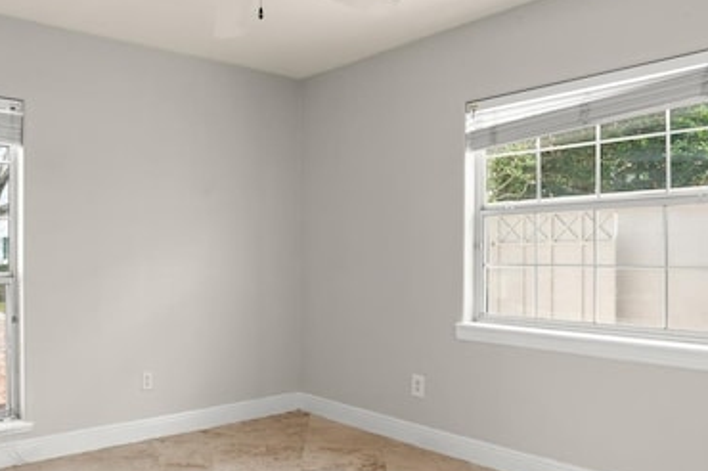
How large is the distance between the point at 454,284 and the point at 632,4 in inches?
63.7

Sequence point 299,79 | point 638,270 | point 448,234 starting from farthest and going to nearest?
point 299,79 > point 448,234 > point 638,270

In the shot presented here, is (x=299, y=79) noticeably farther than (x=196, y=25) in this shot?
Yes

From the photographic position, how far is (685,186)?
3.16 metres

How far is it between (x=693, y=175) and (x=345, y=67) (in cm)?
226

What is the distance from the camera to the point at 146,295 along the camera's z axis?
3.96 metres

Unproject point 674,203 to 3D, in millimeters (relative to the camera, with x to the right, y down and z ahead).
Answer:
(1395, -134, 3171)

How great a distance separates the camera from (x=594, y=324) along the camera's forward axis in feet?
11.3

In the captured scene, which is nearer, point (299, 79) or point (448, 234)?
point (448, 234)

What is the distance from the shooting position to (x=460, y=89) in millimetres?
3875

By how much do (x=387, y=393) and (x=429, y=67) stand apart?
202cm

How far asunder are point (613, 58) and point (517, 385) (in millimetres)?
1664

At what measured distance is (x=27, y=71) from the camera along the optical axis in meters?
3.45

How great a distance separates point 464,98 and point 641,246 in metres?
1.23

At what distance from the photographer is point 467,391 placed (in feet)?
12.4

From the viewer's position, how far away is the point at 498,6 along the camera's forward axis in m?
3.59

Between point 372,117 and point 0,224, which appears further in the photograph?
point 372,117

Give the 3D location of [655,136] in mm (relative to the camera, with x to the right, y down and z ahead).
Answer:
(1348, -443, 3260)

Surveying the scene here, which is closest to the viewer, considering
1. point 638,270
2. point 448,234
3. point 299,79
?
point 638,270

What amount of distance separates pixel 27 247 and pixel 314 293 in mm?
2076

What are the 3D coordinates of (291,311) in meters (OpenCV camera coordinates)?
(-0.47, 0.56, 4.81)

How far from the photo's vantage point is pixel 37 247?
3450 mm

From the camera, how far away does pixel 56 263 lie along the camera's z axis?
353cm
